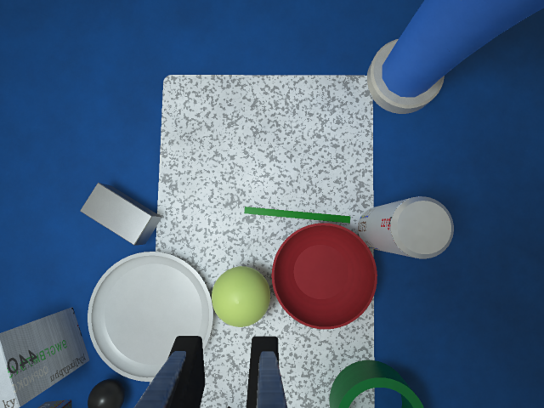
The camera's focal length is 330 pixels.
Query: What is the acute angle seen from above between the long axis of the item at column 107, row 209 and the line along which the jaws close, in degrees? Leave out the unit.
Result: 31
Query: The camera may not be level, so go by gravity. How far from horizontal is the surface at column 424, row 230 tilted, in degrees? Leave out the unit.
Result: 0
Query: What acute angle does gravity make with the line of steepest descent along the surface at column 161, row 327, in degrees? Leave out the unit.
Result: 90
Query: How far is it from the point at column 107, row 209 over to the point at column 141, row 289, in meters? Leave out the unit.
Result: 0.11
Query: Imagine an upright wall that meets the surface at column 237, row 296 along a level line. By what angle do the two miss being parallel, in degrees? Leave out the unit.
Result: 80
